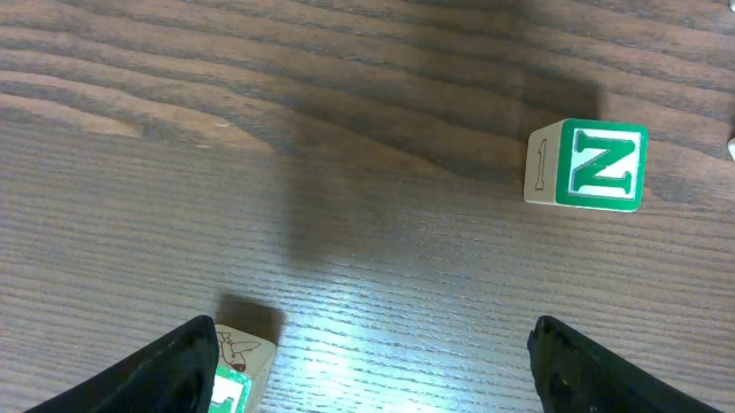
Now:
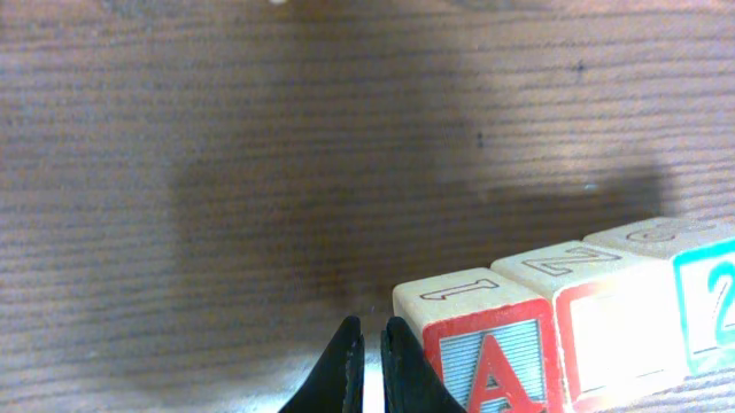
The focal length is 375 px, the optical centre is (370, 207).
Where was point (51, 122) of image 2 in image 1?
[606, 252]
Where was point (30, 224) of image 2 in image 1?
[579, 306]
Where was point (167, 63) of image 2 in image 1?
[679, 230]
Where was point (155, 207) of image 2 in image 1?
[648, 311]
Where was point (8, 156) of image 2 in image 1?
[580, 266]
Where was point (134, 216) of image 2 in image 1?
[635, 314]
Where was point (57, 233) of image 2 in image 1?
[591, 314]
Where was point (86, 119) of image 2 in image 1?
[625, 254]
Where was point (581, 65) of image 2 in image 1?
out of view
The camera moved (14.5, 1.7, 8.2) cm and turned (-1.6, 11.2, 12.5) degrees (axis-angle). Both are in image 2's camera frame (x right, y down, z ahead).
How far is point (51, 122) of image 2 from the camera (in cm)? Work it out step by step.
Same point in image 1: (606, 252)
Lens distortion: small
Corrected for the turn = (606, 252) rotated by (1.6, -11.2, -12.5) degrees = (517, 198)
Parallax in x = 517 − 51 = 466 px
Pixels from centre = 517 − 370 = 147 px
Depth = (focal length × move right − pixels from centre × move ahead) ÷ parallax = (375 × 14.5 − 147 × 8.2) ÷ 466 = (5437.5 − 1205.4) ÷ 466 = 4232.1 ÷ 466 = 9.1 cm
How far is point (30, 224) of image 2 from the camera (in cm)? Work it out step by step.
Same point in image 1: (579, 306)
Lens distortion: small
Corrected for the turn = (579, 306) rotated by (1.6, -11.2, -12.5) degrees = (504, 251)
Parallax in x = 504 − 30 = 474 px
Pixels from centre = 504 − 370 = 134 px
Depth = (focal length × move right − pixels from centre × move ahead) ÷ parallax = (375 × 14.5 − 134 × 8.2) ÷ 474 = (5437.5 − 1098.8) ÷ 474 = 4338.7 ÷ 474 = 9.2 cm
